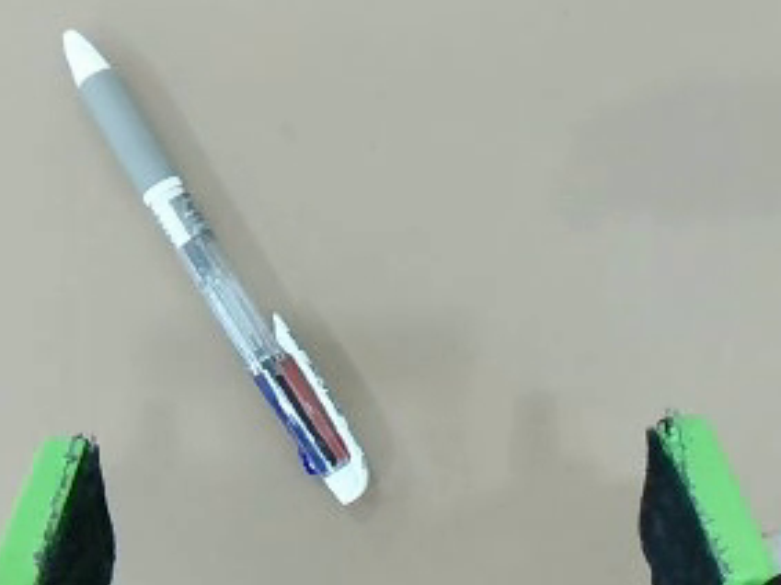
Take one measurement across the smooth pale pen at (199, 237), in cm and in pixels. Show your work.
Physical span ≈ 13.9 cm
Edge pixels: (73, 31), (358, 497)
Span in pixels = √((358 − 73)² + (497 − 31)²) = 546 px
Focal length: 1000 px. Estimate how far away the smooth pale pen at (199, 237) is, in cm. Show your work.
Distance from the camera = focal length × physical span ÷ span in pixels = 1000 × 13.9 ÷ 546 = 25.5 cm
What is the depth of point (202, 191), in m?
0.254
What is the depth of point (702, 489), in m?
0.118
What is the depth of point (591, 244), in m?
0.239
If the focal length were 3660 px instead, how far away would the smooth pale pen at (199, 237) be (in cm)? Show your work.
Distance from the camera = focal length × physical span ÷ span in pixels = 3660 × 13.9 ÷ 546 = 93.2 cm
